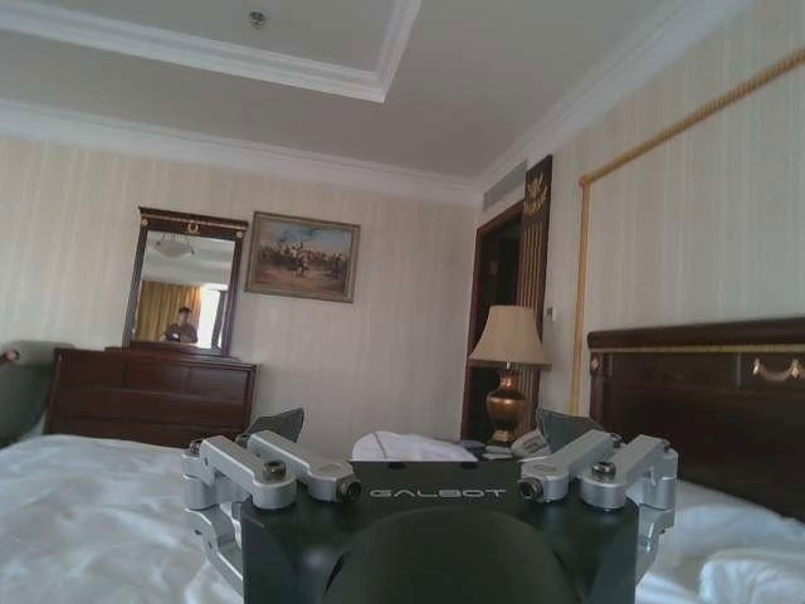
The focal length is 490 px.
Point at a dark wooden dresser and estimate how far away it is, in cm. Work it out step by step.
Location: (171, 399)
Edge pixels: (51, 388), (251, 406)
Size in pixels = sqrt((251 - 51)**2 + (406 - 388)**2) = 201 px
Real size ~ 114.9 cm
Depth = focal length * real size / size in pixels = 490 * 114.9 / 201 = 280.1 cm
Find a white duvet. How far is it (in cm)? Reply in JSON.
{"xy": [93, 531], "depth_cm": 89.1}
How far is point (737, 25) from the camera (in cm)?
169.2
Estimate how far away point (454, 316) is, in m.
3.94
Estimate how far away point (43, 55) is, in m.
2.72
